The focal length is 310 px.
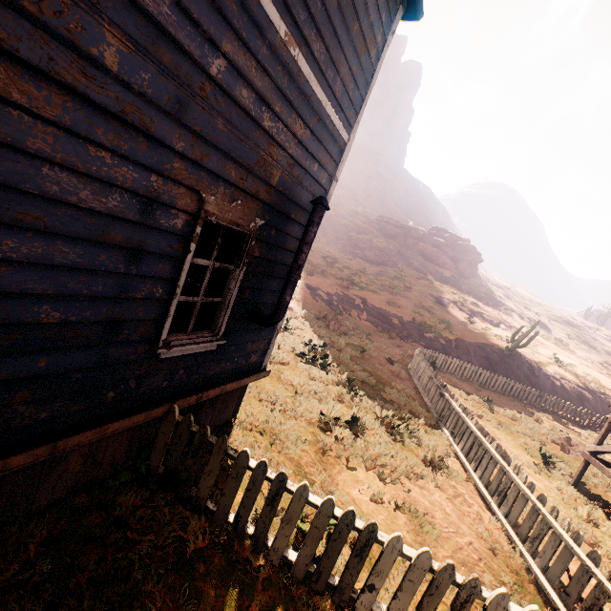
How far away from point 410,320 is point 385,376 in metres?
11.8

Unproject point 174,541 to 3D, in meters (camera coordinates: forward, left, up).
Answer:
(3.18, 1.37, -2.46)

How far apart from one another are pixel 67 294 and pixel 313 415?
531cm

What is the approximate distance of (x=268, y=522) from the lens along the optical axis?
328 centimetres

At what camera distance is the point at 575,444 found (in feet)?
35.6

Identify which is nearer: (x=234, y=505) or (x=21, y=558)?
(x=21, y=558)

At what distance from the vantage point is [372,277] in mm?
29391

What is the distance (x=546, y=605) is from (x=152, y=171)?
7.13 m

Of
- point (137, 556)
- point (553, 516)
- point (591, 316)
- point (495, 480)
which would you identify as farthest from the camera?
point (591, 316)

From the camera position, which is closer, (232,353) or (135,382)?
(135,382)

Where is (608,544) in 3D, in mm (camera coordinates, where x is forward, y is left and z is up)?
(6180, -6131, -4838)

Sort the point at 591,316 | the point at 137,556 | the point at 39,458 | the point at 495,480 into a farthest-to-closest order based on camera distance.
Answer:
1. the point at 591,316
2. the point at 495,480
3. the point at 137,556
4. the point at 39,458

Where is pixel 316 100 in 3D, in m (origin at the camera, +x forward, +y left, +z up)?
(3.71, -0.13, 2.48)

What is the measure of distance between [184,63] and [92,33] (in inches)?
25.7

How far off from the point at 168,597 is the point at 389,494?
3.66 m

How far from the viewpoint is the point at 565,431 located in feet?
45.8

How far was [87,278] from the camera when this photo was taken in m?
2.28

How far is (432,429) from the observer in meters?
8.23

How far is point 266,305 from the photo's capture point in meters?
4.69

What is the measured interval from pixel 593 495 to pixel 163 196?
11683 mm

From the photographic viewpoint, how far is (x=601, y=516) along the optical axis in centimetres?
728

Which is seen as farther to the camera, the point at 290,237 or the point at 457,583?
the point at 290,237

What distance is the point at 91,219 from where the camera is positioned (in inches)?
84.4
